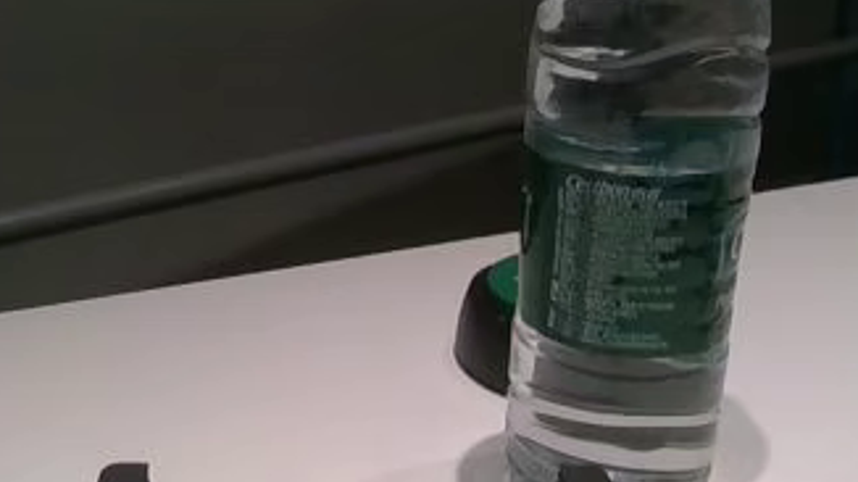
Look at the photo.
[request] the dark green label at column 632, row 254 how wide
(Unit: centimeters) Just the number.
[reply] 5.8
[request] What is the Euclidean distance between the dark green label at column 632, row 254 and the bottle at column 651, row 69, in centimeters? Just the number.
[reply] 4.9
